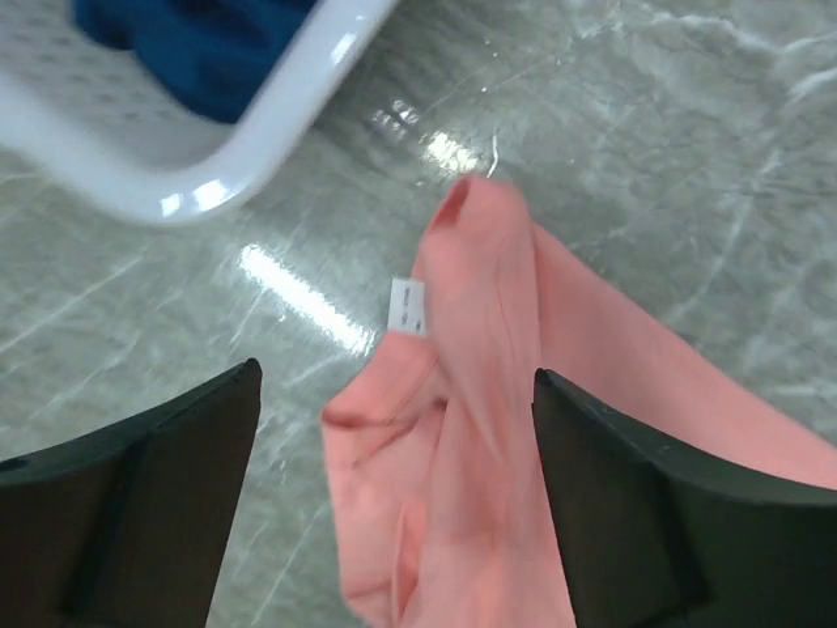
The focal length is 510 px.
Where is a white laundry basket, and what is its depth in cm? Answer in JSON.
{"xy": [262, 144], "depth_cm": 12.5}
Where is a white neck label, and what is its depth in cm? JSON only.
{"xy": [408, 305], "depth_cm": 23.9}
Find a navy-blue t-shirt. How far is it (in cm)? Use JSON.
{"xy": [196, 46], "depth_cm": 15.4}
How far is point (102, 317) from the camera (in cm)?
25.7
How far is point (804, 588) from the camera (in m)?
0.048
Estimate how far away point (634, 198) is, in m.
0.218
